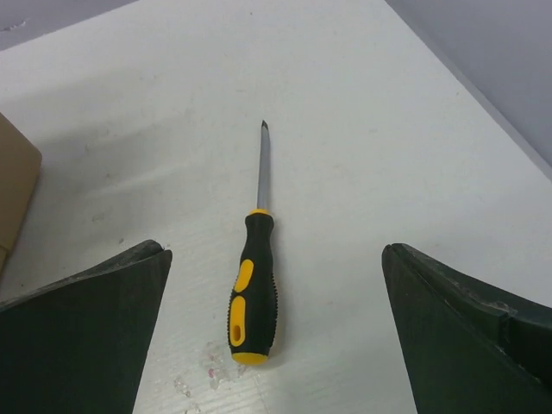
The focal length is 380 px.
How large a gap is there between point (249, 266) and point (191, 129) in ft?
0.545

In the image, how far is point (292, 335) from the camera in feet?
0.767

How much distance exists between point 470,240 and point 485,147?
8.0 cm

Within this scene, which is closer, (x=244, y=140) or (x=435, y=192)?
(x=435, y=192)

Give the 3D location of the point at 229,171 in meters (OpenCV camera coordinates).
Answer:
(-0.038, -0.030, 0.313)

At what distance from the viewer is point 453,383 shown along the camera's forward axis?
0.093 m

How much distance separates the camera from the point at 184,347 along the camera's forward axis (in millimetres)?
243

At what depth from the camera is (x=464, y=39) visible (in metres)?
0.337

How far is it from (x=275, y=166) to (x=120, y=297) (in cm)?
21.1

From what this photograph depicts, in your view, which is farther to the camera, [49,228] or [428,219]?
[49,228]

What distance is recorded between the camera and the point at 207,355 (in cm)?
23.8

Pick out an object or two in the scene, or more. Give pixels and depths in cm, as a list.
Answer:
- screwdriver (254, 279): 23.0 cm

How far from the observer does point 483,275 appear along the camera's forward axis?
23.0cm

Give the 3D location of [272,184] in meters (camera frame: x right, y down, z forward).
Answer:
(-0.003, -0.018, 0.297)

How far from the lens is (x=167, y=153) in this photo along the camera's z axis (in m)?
0.337

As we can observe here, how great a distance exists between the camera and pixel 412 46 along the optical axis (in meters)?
0.349

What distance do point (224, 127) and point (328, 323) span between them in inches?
7.74

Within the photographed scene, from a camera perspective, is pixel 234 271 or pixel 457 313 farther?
pixel 234 271
